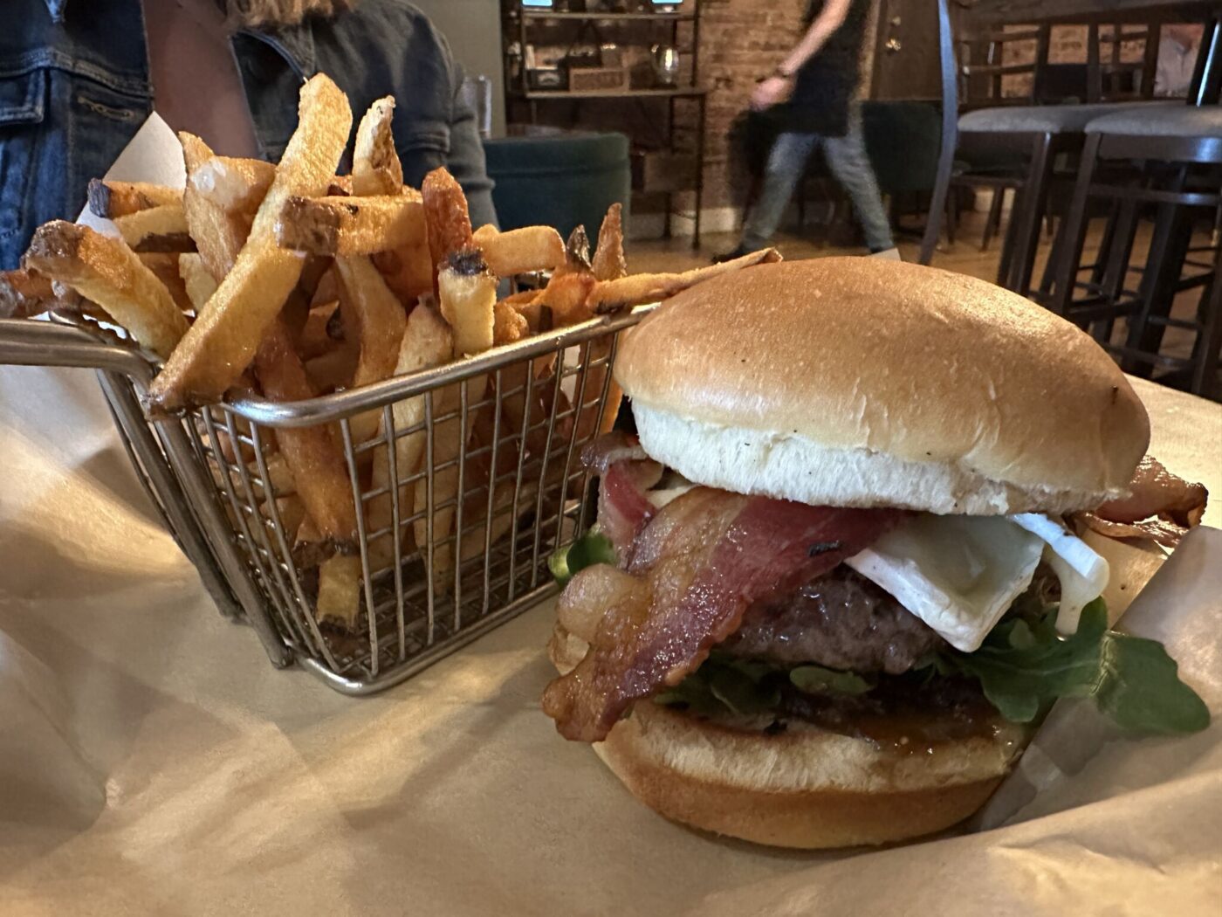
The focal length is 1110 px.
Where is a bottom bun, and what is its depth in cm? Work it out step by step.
Pixel: (798, 774)
Opposite edges: (596, 748), (985, 796)
Apparent size = √((985 − 596)² + (796 − 748)²) = 392 px
Actual size ≈ 8.3 cm
Depth = focal length × actual size / apparent size = 1110 × 8.3 / 392 = 23.5 cm
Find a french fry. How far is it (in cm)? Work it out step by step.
Pixel: (451, 437)
Opposite edges: (436, 583), (477, 250)
Apparent size = √((477 − 436)² + (583 − 250)²) = 336 px
Actual size ≈ 7.6 cm
Depth = focal length × actual size / apparent size = 1110 × 7.6 / 336 = 25.1 cm
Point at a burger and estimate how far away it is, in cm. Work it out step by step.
Pixel: (855, 552)
Opposite edges: (596, 748), (1109, 361)
Apparent size = √((1109 − 596)² + (748 − 361)²) = 643 px
Actual size ≈ 13.6 cm
Depth = focal length × actual size / apparent size = 1110 × 13.6 / 643 = 23.5 cm
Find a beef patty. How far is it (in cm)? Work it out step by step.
Pixel: (834, 627)
Opposite edges: (742, 625), (944, 642)
Apparent size = √((944 − 742)² + (642 − 625)²) = 203 px
Actual size ≈ 4.4 cm
Depth = focal length × actual size / apparent size = 1110 × 4.4 / 203 = 24.1 cm
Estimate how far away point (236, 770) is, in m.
0.26
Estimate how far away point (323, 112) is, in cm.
25.5
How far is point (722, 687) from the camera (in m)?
0.24
